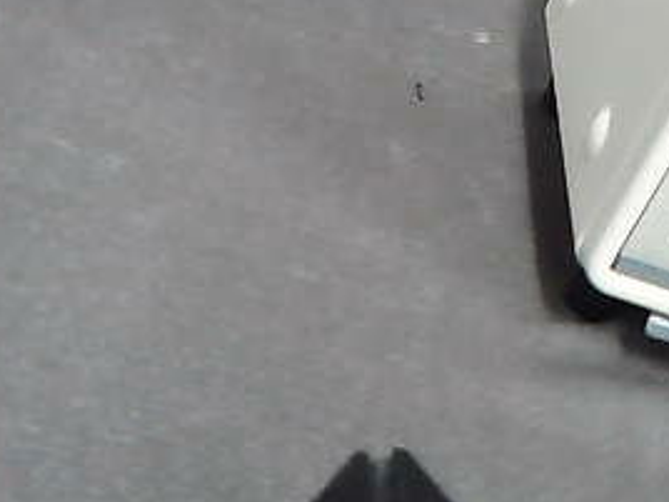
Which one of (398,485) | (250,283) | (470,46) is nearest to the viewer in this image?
(398,485)

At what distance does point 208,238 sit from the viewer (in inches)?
13.86

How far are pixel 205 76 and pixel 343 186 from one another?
74 mm

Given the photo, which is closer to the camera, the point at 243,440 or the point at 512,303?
the point at 243,440

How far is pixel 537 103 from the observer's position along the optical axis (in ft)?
1.667

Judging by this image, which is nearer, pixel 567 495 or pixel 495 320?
pixel 567 495

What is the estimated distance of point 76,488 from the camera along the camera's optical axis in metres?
0.263

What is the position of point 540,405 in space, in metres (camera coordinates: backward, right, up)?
(-0.339, 0.062, -0.046)

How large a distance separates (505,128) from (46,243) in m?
0.221

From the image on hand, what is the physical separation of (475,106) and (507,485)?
0.218 metres

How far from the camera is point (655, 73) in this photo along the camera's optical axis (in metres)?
0.337

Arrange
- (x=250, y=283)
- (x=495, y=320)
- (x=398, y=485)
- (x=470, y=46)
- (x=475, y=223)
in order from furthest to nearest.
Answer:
(x=470, y=46) → (x=475, y=223) → (x=495, y=320) → (x=250, y=283) → (x=398, y=485)

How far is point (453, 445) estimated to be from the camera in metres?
0.314

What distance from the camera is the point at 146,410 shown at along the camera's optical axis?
28.8 centimetres

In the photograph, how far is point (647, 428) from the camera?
346mm

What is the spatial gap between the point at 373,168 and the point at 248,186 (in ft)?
0.184

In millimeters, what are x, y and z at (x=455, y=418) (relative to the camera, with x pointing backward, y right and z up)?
(-322, 34, -47)

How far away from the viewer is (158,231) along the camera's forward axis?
0.348m

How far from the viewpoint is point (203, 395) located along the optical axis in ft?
0.980

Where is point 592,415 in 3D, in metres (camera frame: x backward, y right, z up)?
(-0.343, 0.078, -0.050)

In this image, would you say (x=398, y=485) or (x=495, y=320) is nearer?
(x=398, y=485)

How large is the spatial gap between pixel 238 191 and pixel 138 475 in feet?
0.428

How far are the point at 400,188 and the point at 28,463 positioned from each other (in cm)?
18.8
